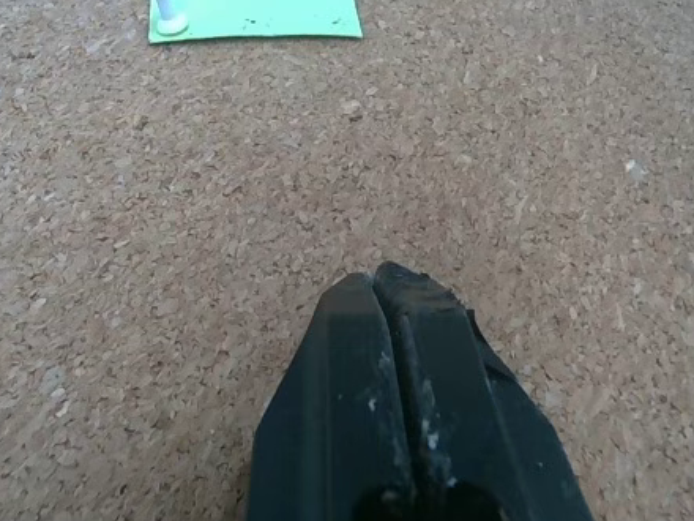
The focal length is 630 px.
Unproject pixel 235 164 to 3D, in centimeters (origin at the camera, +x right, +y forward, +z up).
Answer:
(-2.2, 12.2, 1.9)

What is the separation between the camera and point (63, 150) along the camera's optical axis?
12.2 centimetres

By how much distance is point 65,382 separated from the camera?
9.6 centimetres

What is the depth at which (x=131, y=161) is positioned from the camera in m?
0.122

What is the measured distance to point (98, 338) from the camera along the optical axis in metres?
0.101

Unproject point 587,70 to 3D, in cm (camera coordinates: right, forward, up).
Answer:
(5.6, 14.5, 4.4)

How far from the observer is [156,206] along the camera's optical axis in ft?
0.381

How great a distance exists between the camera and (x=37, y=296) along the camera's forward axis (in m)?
0.104

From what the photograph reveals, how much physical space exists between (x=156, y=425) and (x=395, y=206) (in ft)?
0.189

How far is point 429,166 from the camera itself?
4.92 inches

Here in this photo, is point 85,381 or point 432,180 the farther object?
point 432,180

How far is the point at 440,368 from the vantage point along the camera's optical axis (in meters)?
0.069

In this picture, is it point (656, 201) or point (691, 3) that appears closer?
point (656, 201)

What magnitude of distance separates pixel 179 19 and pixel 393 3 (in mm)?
53

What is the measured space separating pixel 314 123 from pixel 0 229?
0.210 feet

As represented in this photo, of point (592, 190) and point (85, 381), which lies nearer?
point (85, 381)

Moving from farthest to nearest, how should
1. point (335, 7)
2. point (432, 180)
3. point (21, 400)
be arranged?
point (335, 7), point (432, 180), point (21, 400)

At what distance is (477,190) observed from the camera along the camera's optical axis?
0.401 feet

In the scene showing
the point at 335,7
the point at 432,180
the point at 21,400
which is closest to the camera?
the point at 21,400

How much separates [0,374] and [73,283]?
0.73 inches

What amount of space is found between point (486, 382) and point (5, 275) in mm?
84

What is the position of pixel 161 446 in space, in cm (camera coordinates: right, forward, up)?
(-2.8, 9.2, -2.8)

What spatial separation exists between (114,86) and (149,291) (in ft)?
0.178
